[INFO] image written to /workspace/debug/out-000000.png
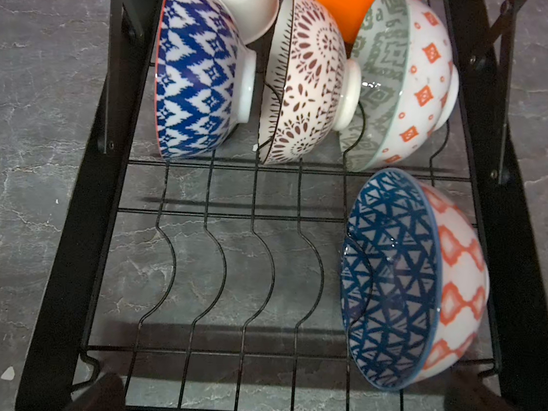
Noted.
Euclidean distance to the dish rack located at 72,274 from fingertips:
162 millimeters
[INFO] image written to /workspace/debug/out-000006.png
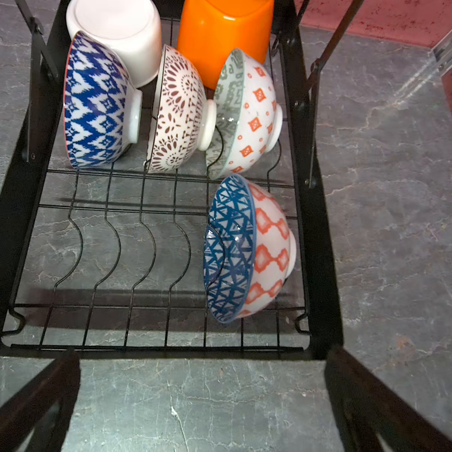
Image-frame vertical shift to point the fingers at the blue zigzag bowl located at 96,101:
up
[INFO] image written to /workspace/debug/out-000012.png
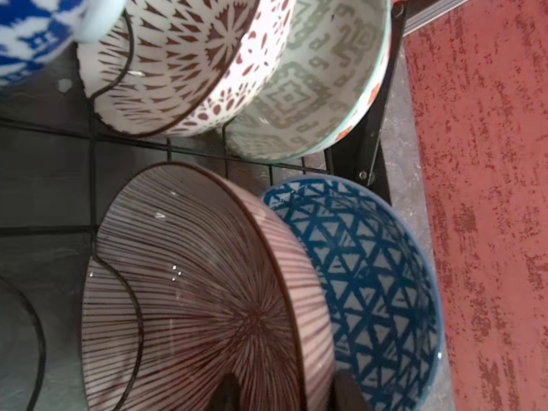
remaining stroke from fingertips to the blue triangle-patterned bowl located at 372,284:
61 millimeters
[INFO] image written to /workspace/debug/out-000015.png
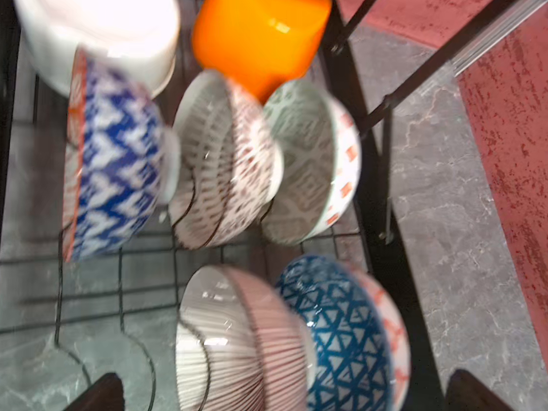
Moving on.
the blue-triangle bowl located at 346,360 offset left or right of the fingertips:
43 millimeters to the right
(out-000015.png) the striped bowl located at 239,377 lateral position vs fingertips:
26 millimeters to the left
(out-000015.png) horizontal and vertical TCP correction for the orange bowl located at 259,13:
13 millimeters to the left, 94 millimeters up
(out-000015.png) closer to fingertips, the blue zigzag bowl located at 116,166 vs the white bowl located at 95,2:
the blue zigzag bowl
